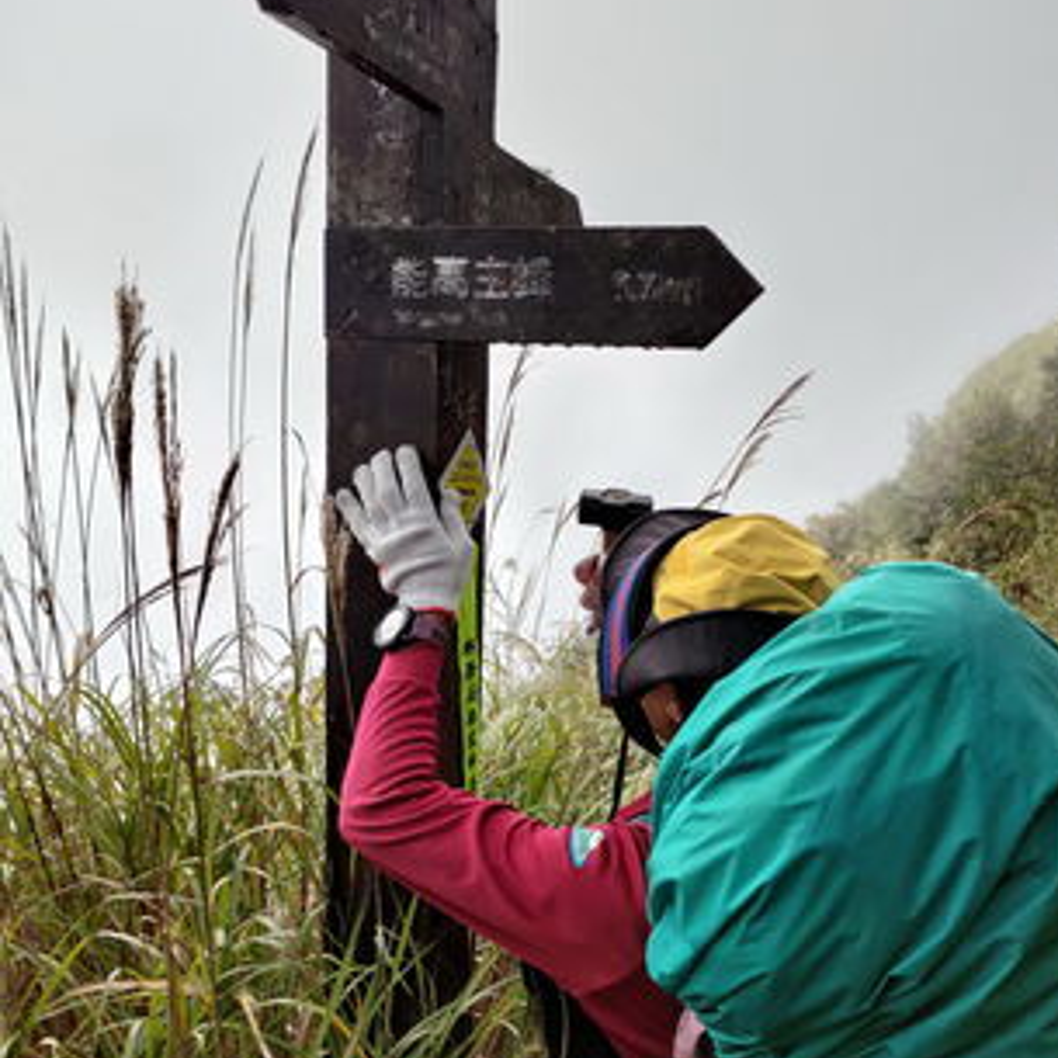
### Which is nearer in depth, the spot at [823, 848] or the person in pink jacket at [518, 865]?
In the depth comparison of the spot at [823, 848] and the person in pink jacket at [518, 865], the closer one is the spot at [823, 848].

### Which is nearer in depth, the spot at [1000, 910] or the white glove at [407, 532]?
In the depth comparison of the spot at [1000, 910] and the white glove at [407, 532], the closer one is the spot at [1000, 910].

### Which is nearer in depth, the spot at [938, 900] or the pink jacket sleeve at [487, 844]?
In the depth comparison of the spot at [938, 900] and the pink jacket sleeve at [487, 844], the closer one is the spot at [938, 900].

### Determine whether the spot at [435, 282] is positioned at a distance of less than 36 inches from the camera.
No.

